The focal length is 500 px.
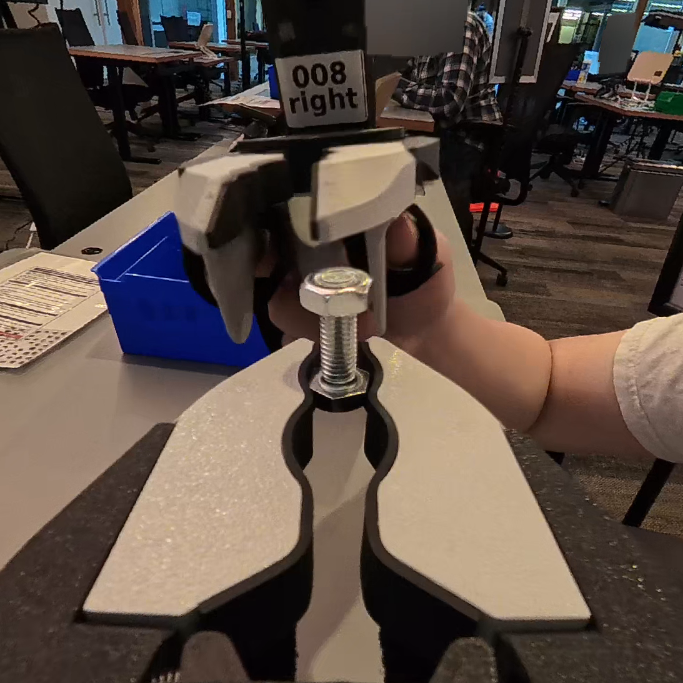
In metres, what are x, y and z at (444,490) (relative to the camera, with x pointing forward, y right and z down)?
(0.080, 0.017, 0.025)

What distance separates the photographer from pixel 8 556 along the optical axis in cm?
33.8

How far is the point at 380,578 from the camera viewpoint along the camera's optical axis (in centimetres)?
6.9

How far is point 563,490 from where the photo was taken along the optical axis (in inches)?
3.19

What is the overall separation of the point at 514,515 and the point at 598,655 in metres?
0.022

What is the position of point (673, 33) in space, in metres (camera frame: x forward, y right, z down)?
(5.021, 3.185, -2.912)

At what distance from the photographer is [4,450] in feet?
1.395

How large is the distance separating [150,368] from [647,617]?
0.546 meters

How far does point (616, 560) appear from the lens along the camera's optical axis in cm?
6.9

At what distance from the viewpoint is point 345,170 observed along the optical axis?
0.134 meters

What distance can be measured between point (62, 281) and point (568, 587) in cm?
77.3

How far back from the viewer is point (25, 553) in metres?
0.069

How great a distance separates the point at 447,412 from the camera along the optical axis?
3.90 inches

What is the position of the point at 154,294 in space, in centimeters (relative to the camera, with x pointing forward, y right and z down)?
(51.4, -18.8, -4.5)

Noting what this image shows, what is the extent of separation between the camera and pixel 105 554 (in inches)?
2.69
